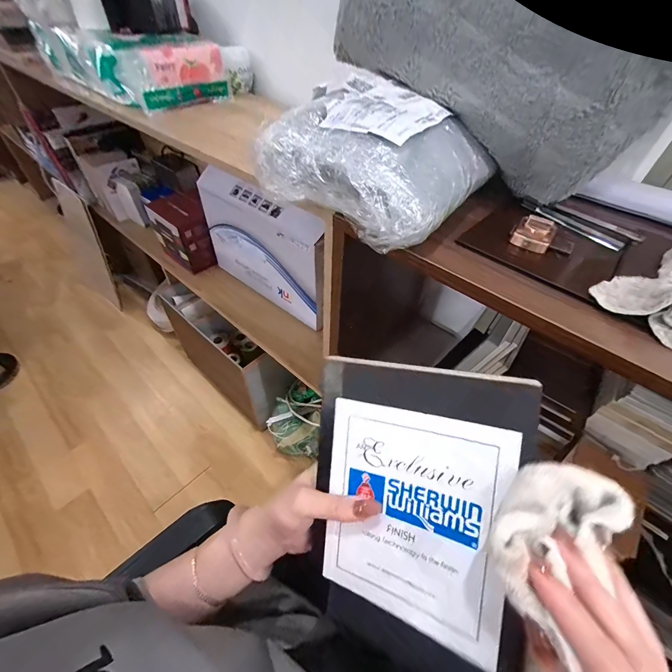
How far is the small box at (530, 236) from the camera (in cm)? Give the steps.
Endpoints: (514, 227), (552, 240)
Physical size ~ 4.3 cm
Apparent size = sqrt((552 - 514)**2 + (240 - 227)**2) = 40 px
Focal length ~ 320 px
Depth = focal length * physical size / apparent size = 320 * 4.3 / 40 = 34.4 cm
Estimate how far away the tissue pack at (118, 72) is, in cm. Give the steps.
Endpoints: (46, 61), (227, 77)
Physical size ~ 39.4 cm
Apparent size = sqrt((227 - 46)**2 + (77 - 61)**2) = 182 px
Depth = focal length * physical size / apparent size = 320 * 39.4 / 182 = 69.3 cm
